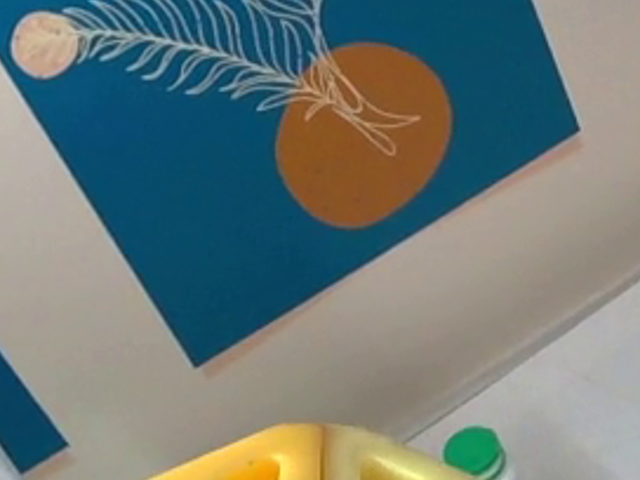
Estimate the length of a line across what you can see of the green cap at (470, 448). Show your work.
True size ≈ 3.9 cm
Edge pixels: (449, 441), (504, 460)
Size in the image = √((504 − 449)² + (460 − 441)²) = 58 px
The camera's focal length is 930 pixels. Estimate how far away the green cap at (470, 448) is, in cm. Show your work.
Distance from the camera = focal length × true size ÷ size in the image = 930 × 3.9 ÷ 58 = 62.5 cm
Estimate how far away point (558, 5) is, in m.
0.821
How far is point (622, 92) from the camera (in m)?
0.869
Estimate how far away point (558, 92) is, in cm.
84.5
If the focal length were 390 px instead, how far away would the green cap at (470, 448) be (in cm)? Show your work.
Distance from the camera = focal length × true size ÷ size in the image = 390 × 3.9 ÷ 58 = 26.2 cm
